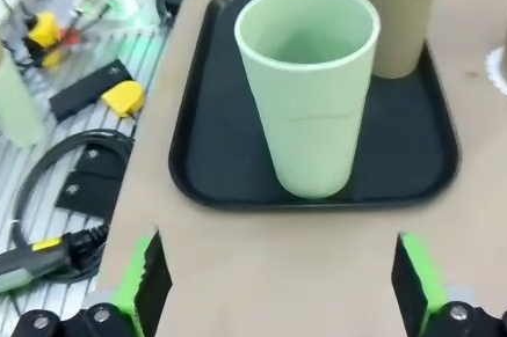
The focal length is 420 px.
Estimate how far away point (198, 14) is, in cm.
54.2
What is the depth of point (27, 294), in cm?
45.7
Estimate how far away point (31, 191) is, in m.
0.561
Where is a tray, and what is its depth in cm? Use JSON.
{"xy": [405, 163], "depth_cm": 36.1}
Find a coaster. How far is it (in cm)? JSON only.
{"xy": [493, 64], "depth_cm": 43.4}
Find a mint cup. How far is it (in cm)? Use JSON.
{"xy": [305, 36], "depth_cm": 29.8}
